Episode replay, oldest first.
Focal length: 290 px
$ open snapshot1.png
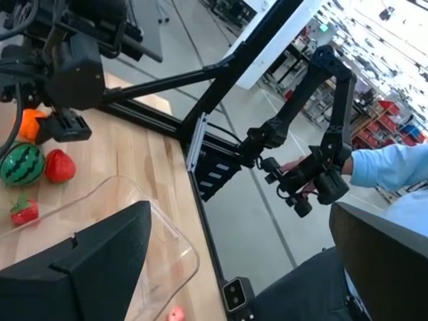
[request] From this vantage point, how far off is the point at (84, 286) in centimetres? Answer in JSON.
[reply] {"estimate_cm": 6.3}
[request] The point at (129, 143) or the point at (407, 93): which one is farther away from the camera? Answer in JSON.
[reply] {"estimate": "point at (407, 93)"}
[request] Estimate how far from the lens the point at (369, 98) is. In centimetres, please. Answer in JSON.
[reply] {"estimate_cm": 444.4}
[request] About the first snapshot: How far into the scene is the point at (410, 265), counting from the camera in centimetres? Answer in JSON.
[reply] {"estimate_cm": 6.8}
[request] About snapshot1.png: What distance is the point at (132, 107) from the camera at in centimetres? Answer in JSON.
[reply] {"estimate_cm": 70.9}
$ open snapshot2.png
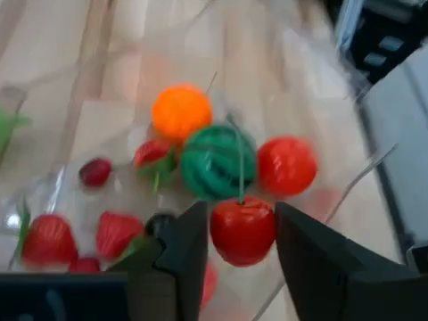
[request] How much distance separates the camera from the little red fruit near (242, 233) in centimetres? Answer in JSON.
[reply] {"estimate_cm": 9.8}
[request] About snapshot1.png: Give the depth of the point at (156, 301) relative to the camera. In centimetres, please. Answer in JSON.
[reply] {"estimate_cm": 42.4}
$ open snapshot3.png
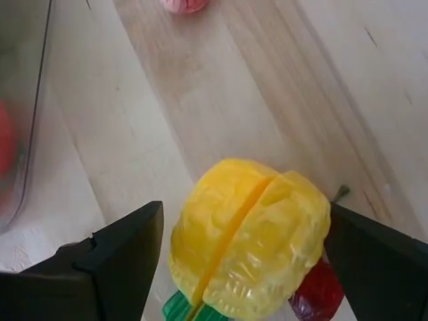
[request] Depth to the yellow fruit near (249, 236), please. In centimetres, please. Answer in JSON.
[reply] {"estimate_cm": 8.6}
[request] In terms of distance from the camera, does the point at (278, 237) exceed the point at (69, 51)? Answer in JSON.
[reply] {"estimate": false}
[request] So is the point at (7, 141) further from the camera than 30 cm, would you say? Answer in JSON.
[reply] {"estimate": false}
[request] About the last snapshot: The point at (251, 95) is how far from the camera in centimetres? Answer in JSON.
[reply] {"estimate_cm": 13.0}
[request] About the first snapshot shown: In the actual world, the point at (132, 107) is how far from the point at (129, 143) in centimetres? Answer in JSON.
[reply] {"estimate_cm": 11.8}
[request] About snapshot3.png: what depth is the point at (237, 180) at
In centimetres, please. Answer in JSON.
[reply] {"estimate_cm": 9.5}
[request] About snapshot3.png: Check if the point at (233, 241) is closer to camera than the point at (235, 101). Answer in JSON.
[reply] {"estimate": true}
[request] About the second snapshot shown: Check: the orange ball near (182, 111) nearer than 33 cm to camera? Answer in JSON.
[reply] {"estimate": true}
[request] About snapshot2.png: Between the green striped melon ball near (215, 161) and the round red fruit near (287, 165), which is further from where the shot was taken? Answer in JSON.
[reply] {"estimate": "round red fruit"}
